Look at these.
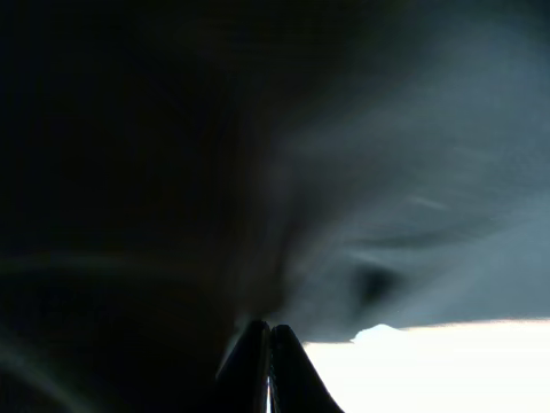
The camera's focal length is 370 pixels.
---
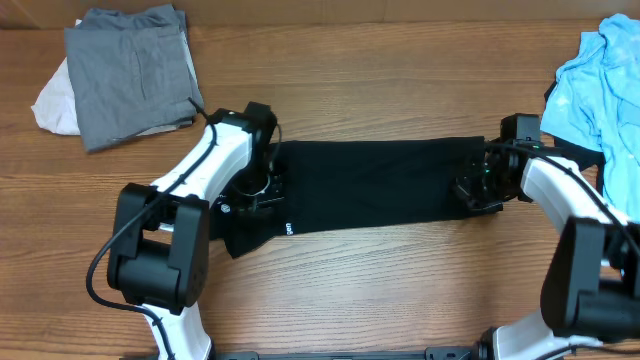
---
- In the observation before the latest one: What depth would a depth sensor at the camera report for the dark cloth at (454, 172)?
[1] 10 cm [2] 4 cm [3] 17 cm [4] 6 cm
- [1] 10 cm
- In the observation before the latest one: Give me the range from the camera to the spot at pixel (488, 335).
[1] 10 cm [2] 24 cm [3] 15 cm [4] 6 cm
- [3] 15 cm
